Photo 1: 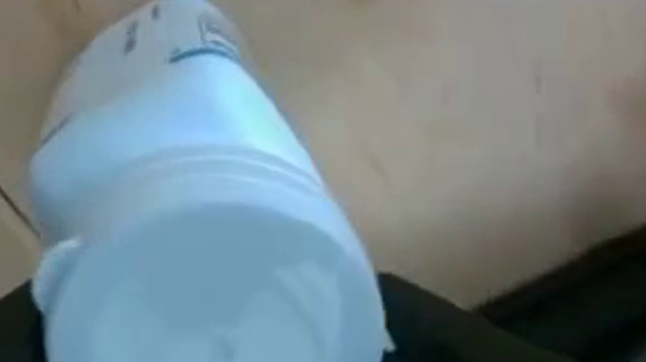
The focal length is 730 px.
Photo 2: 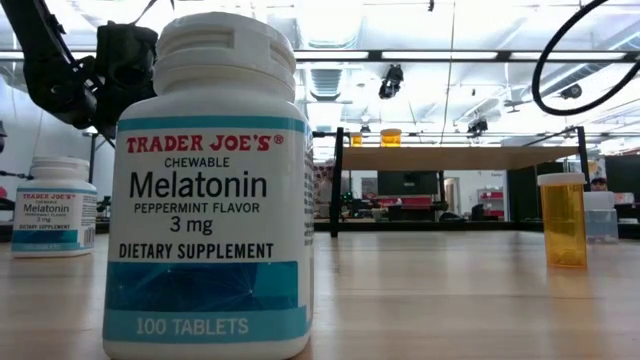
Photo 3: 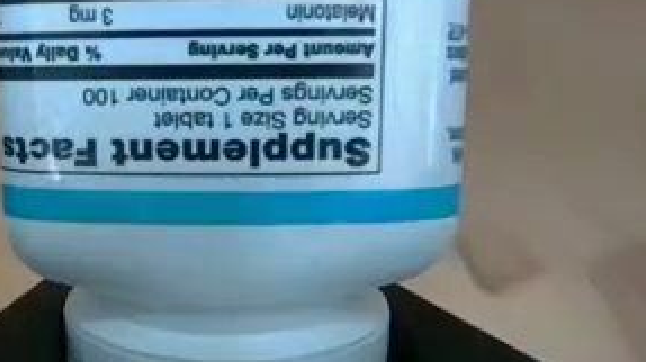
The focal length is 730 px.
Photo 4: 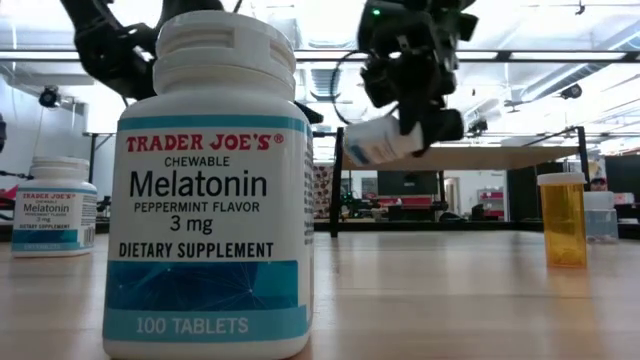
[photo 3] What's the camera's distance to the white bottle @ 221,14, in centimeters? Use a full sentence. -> The white bottle @ 221,14 has a depth from the camera of 6.9 cm.
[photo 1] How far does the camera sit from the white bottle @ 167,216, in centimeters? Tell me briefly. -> The depth at the white bottle @ 167,216 is 8.5 cm.
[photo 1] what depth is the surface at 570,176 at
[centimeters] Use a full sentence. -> Measured from the camera, the surface at 570,176 is 18.2 cm away.
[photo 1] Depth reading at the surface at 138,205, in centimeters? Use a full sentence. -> The surface at 138,205 lies at roughly 8.7 cm from the camera.
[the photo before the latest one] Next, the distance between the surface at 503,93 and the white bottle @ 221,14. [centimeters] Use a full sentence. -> distance from the surface at 503,93 to the white bottle @ 221,14 is roughly 13.9 cm
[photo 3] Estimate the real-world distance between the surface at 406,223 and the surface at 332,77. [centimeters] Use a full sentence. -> The Euclidean distance from the surface at 406,223 to the surface at 332,77 measures 1.7 cm.
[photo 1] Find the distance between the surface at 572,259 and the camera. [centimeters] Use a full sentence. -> The surface at 572,259 lies at roughly 19.0 cm from the camera.
